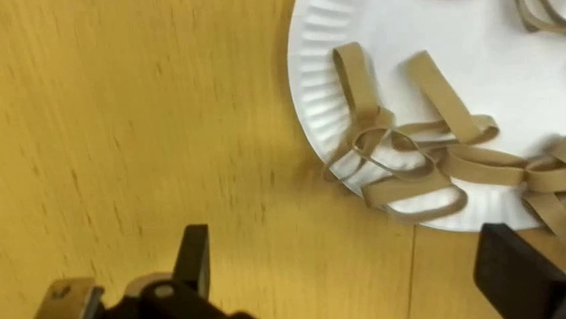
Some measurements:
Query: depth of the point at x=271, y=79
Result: 30.9 cm
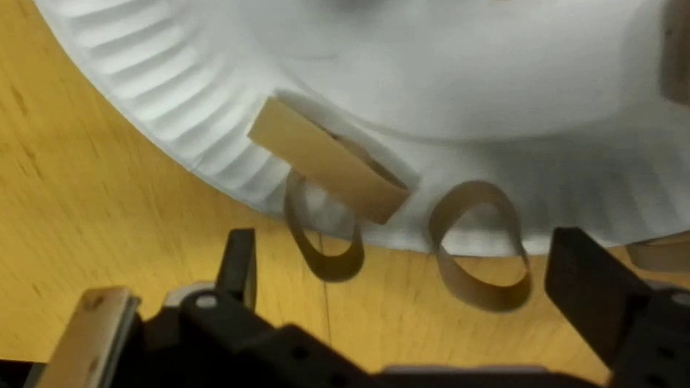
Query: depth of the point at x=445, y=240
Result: 19.3 cm
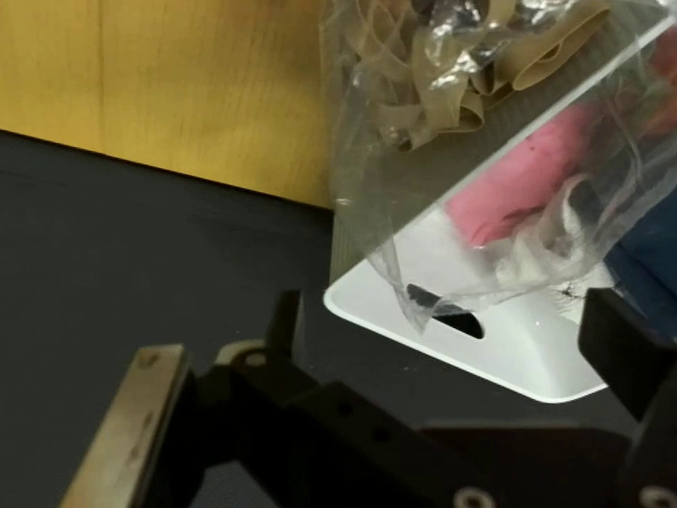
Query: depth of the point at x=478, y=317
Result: 49.0 cm
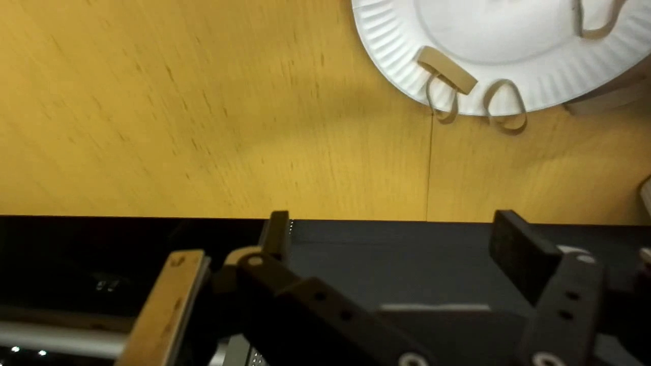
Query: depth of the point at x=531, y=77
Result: 30.6 cm
